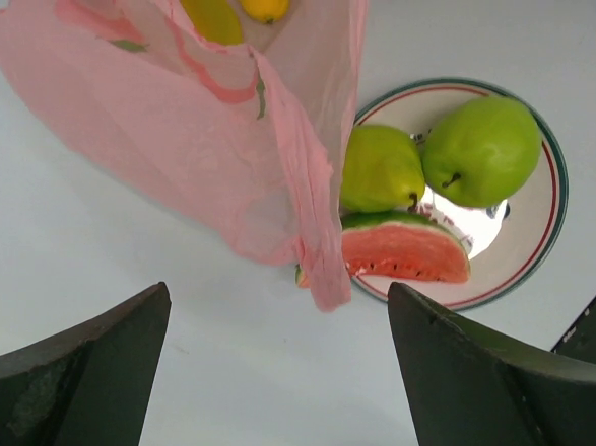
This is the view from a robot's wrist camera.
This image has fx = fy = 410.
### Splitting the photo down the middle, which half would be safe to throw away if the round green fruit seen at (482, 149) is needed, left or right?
left

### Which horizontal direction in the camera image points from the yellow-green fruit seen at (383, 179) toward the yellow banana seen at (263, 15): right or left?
left

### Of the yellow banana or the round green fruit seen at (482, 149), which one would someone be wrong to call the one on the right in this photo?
the yellow banana

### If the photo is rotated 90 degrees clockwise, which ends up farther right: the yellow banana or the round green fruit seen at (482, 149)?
the yellow banana

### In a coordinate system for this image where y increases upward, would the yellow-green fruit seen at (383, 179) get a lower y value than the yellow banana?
yes

